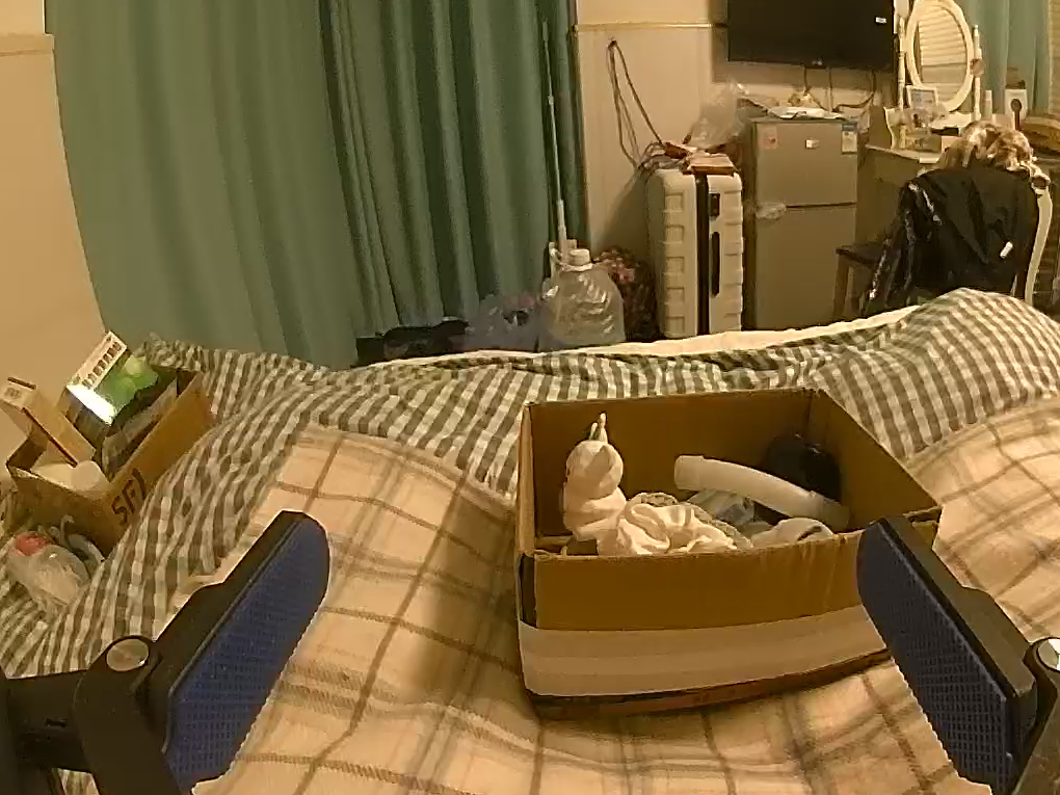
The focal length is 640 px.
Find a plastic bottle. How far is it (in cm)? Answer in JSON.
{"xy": [578, 302], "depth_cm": 187.6}
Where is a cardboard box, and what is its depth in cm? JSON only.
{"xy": [677, 631], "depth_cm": 27.8}
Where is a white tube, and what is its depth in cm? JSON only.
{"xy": [694, 471], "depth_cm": 42.1}
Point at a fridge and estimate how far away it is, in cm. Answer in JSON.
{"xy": [803, 161], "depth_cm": 203.9}
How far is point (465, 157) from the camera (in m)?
2.36
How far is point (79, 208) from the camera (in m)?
0.74
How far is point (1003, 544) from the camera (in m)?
0.33
